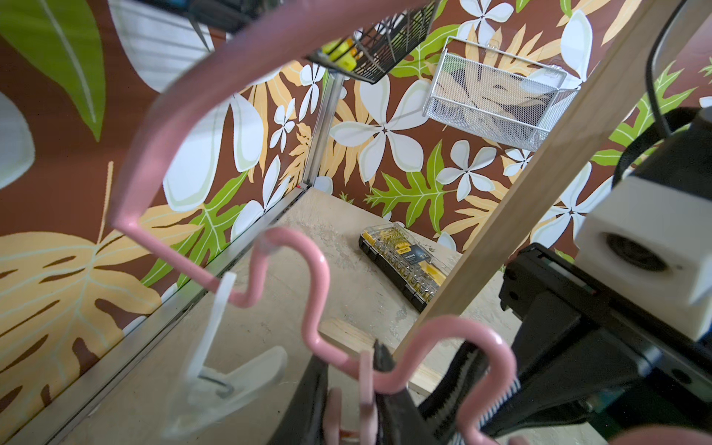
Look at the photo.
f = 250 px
Which has the larger depth value, the pink clip @ (365, 385) or the surface at (95, 132)?
the surface at (95, 132)
For this image, determine the depth of the surface at (551, 64).
51.6 cm
Distance between the pink clip @ (365, 385) and the surface at (212, 230) please
34.6 cm
25 cm — is the surface at (467, 127) closer than that to the camera?
nope
How far does the camera sit from the surface at (212, 230)?
35.2 cm
How far off is the surface at (632, 270) from whoever took this picture?
9.2 cm
What is the depth value of the surface at (116, 79)?
16.5 cm
